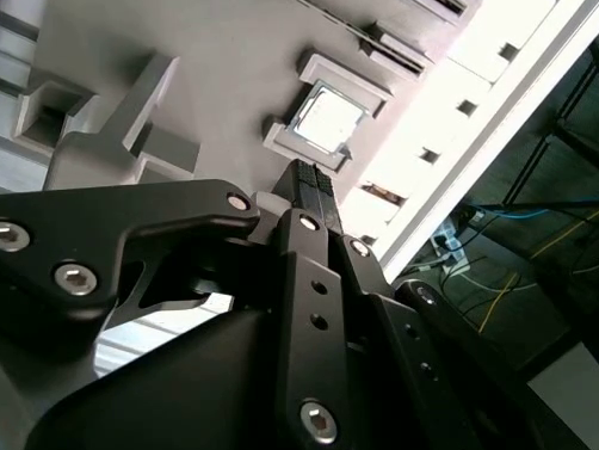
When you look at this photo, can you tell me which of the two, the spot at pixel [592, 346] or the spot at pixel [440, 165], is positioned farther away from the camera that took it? The spot at pixel [592, 346]
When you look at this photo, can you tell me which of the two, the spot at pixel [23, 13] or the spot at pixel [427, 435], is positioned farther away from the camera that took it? The spot at pixel [23, 13]
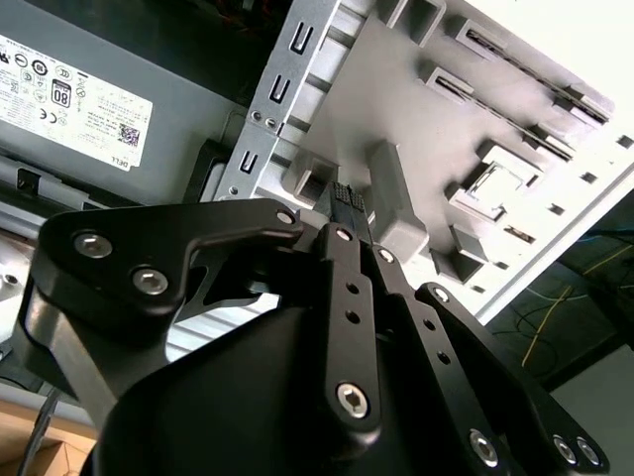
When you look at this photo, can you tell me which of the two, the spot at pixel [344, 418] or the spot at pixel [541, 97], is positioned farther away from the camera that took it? The spot at pixel [541, 97]
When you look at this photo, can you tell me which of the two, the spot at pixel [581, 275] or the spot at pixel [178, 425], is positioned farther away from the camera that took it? The spot at pixel [581, 275]
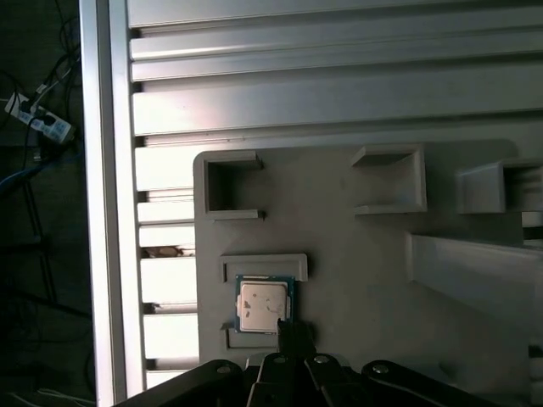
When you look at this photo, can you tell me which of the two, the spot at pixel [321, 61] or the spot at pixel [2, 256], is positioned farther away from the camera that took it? The spot at pixel [2, 256]
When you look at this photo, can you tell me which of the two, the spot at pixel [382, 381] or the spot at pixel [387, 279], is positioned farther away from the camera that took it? The spot at pixel [387, 279]
